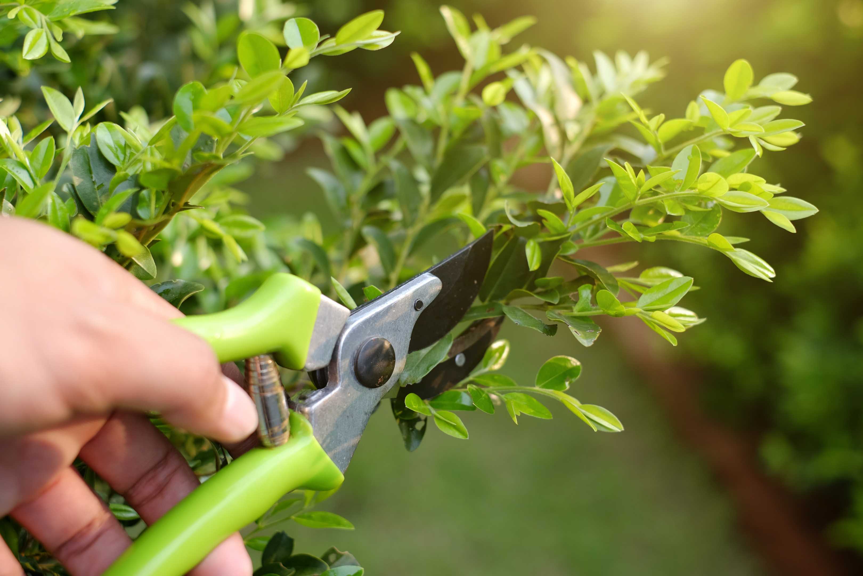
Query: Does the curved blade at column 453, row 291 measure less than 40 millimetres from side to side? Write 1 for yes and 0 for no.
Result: 1
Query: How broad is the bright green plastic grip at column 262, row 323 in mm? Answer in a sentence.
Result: That'd be about 24 millimetres.
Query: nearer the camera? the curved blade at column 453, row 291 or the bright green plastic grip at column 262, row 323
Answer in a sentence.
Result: The bright green plastic grip is in front.
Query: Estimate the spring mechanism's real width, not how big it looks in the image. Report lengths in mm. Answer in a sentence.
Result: It measures about 10 millimetres.
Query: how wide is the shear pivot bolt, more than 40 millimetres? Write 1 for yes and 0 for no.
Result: 0
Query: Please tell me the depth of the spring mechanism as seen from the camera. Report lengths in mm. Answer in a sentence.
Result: The spring mechanism sits about 250 millimetres away.
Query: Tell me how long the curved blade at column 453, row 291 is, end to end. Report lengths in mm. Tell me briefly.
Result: Somewhere around 52 millimetres.
